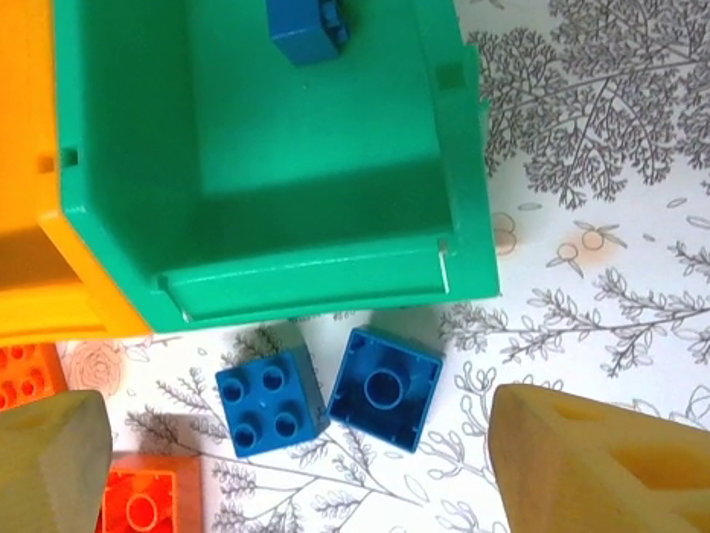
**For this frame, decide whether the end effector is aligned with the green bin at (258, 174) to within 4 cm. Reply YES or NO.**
YES.

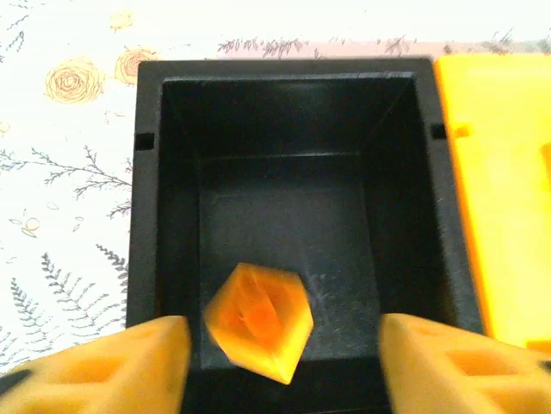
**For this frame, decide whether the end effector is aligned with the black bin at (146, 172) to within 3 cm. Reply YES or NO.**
NO.

